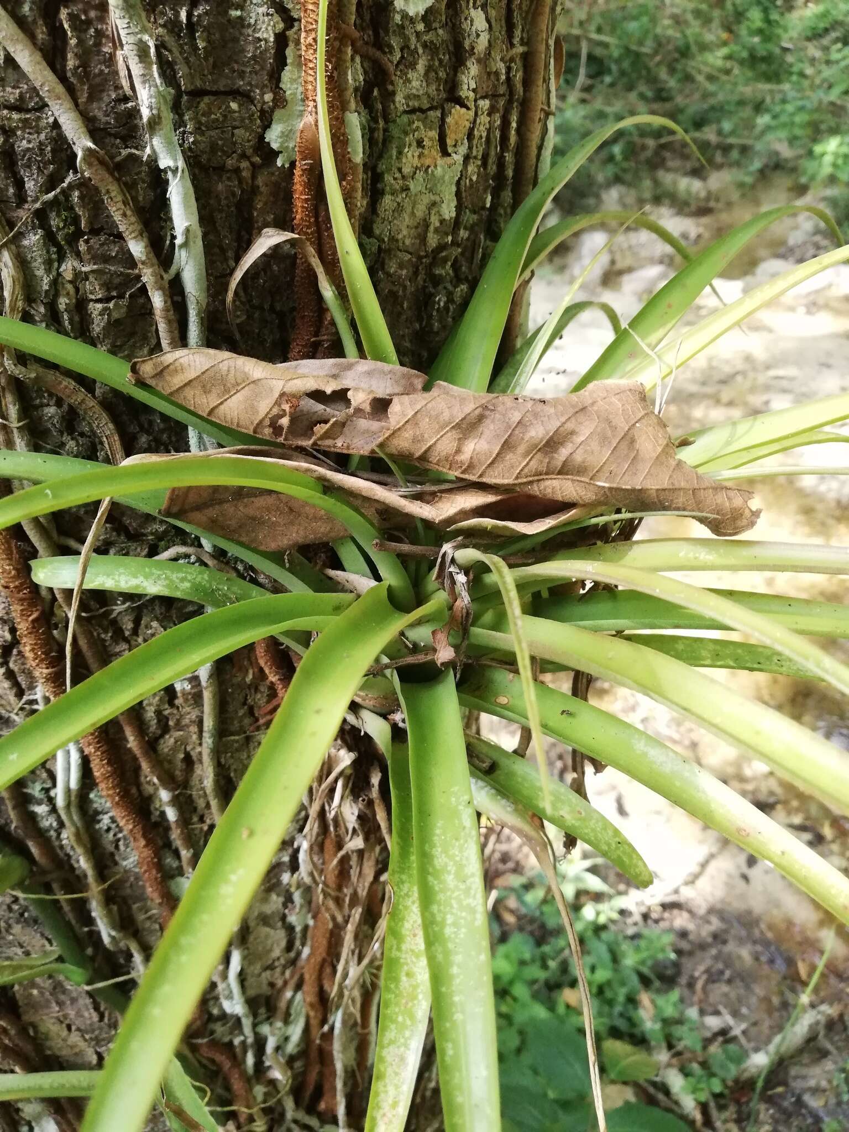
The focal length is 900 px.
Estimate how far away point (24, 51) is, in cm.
23.3
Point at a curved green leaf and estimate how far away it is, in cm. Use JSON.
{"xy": [507, 268], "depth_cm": 30.2}
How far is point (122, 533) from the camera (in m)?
0.284
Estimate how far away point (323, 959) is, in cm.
35.2
